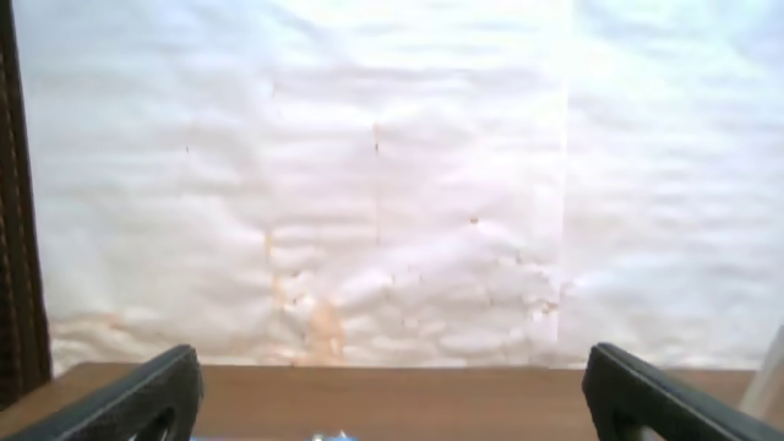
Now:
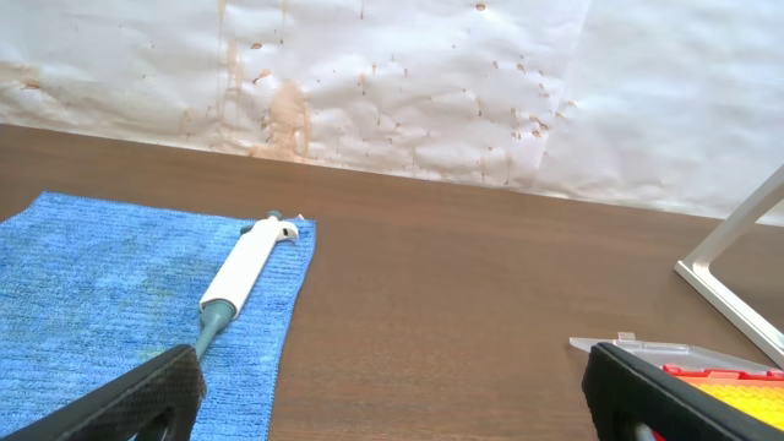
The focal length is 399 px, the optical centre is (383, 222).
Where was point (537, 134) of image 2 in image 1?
[547, 313]
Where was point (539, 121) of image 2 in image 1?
[546, 302]
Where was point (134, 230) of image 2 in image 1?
out of view
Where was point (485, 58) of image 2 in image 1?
[487, 258]
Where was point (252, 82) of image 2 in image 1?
[293, 302]
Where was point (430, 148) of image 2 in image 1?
[452, 338]
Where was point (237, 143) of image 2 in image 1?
[281, 355]
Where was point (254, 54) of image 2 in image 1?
[293, 280]
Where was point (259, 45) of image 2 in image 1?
[297, 273]
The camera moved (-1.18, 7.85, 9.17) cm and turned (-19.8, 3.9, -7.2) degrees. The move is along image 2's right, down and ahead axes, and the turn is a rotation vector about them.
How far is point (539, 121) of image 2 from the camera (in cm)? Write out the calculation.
Match in image 1: (546, 302)
Lens distortion: small
Corrected for the turn = (546, 302) rotated by (19.8, -3.9, 7.2) degrees = (510, 180)
Parallax in y = 180 − 121 = 59 px
Pixels from centre = 180 − 222 = -42 px
Depth = (focal length × move down − pixels from centre × move ahead) ÷ parallax = (399 × 7.85 − (-42) × 9.17) ÷ 59 = (3132.15 − (-385.14)) ÷ 59 = 3517.29 ÷ 59 = 59.6 cm
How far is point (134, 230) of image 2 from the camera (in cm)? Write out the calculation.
Match in image 1: out of view, so can't triangulate
Estimated depth ≈ 39.8 cm
